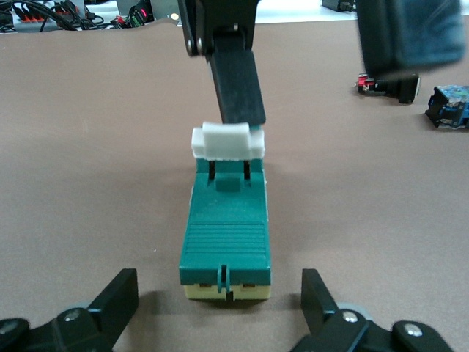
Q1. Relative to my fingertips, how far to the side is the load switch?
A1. 0.005 metres to the right

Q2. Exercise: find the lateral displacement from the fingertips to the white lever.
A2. 0.004 metres to the right

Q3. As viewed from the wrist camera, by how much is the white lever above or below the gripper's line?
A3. 0.083 metres up

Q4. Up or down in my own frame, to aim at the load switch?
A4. up

